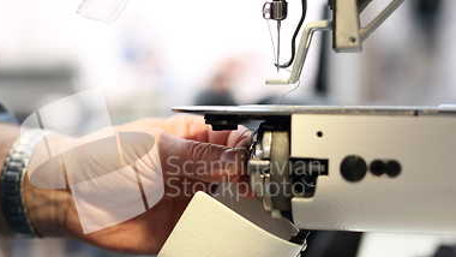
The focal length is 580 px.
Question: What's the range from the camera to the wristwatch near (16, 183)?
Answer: Roughly 381 millimetres from the viewpoint.

